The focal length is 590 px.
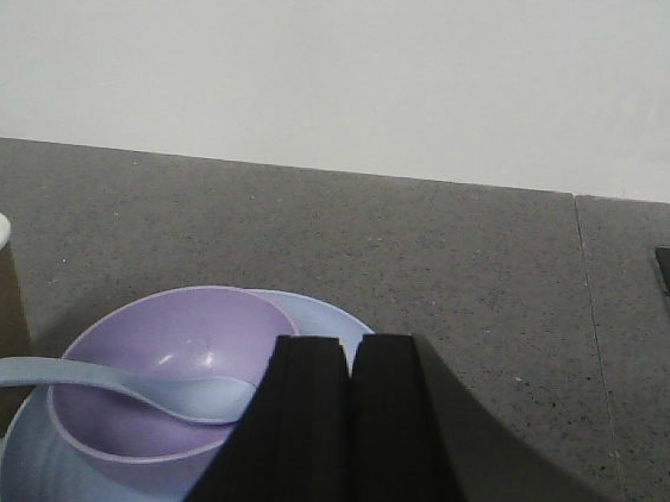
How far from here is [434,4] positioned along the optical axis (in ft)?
1.860

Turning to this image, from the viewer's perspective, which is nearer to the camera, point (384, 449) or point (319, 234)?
point (384, 449)

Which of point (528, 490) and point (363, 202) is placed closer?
point (528, 490)

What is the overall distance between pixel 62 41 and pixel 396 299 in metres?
0.520

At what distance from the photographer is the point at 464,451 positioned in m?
0.077

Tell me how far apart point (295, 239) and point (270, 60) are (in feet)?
0.719

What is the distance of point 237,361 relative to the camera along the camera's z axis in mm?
388

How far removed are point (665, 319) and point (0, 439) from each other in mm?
455

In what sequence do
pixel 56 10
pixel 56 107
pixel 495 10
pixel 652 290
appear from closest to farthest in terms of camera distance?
pixel 652 290 < pixel 495 10 < pixel 56 10 < pixel 56 107

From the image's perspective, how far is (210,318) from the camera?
39.0cm

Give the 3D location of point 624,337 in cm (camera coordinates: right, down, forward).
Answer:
(21.0, 6.3, 43.2)

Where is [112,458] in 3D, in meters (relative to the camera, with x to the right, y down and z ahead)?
(-0.101, 0.094, 0.279)

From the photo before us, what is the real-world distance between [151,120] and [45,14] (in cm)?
16.4

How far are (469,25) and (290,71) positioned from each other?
7.72 inches

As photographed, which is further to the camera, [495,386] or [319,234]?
[319,234]

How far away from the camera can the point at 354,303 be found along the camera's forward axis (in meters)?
0.470

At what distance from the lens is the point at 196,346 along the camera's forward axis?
15.40 inches

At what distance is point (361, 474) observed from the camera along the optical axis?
0.077 metres

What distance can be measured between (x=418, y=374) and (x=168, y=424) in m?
0.294

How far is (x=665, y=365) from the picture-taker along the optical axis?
407 mm

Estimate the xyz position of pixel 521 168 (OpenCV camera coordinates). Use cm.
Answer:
(20.1, -8.9, 62.7)

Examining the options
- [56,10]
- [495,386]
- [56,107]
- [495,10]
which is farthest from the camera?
[56,107]

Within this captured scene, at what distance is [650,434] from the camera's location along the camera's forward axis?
358 mm
